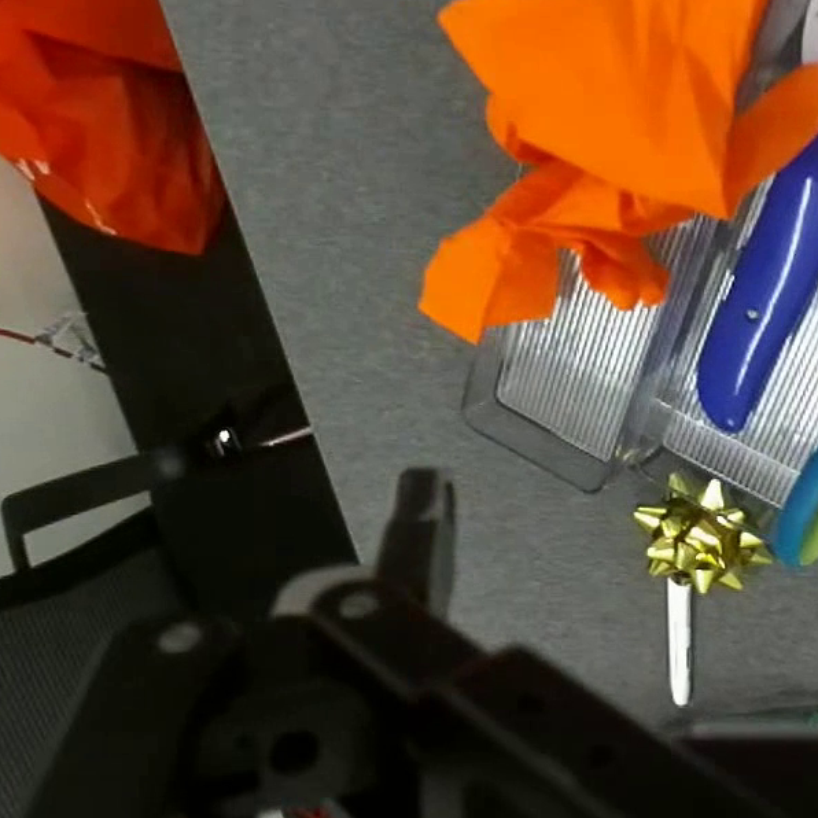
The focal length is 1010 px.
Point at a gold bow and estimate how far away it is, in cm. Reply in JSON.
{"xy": [699, 537], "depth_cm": 49.9}
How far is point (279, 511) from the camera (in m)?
1.21
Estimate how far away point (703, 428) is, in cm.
45.5
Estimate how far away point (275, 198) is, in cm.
59.1
